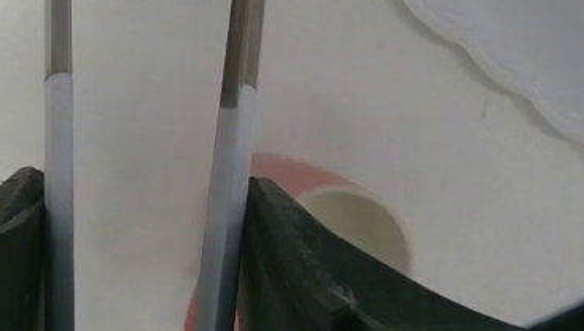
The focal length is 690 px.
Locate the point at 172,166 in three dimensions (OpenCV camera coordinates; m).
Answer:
(-0.068, 0.000, 0.387)

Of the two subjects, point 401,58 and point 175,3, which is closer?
point 175,3

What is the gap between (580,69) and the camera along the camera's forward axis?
1.521ft

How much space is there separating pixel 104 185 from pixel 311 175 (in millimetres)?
121

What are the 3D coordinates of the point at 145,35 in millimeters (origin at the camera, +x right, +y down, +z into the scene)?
(-80, -71, 364)

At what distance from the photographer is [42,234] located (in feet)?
0.382

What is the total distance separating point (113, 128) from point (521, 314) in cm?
30.0

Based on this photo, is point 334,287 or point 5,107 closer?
point 334,287

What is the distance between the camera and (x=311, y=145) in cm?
41.6

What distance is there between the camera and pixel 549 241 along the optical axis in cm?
49.4

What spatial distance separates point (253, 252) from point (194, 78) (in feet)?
0.907

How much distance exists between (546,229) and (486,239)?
44mm

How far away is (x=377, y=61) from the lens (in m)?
0.419

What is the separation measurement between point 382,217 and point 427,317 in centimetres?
25.1

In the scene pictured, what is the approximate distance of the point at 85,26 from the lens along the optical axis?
0.350 m

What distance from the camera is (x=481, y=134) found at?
0.457 meters

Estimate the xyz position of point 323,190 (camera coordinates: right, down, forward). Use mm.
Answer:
(12, 10, 310)

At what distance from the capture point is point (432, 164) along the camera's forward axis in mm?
449

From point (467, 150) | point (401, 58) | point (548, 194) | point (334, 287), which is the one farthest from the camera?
point (548, 194)

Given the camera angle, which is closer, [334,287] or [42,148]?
[334,287]

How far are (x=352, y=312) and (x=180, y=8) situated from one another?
0.317 meters

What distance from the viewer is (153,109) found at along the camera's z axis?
37.5cm

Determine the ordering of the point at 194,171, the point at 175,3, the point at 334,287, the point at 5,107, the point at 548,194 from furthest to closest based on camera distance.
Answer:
the point at 548,194 > the point at 194,171 > the point at 175,3 > the point at 5,107 > the point at 334,287
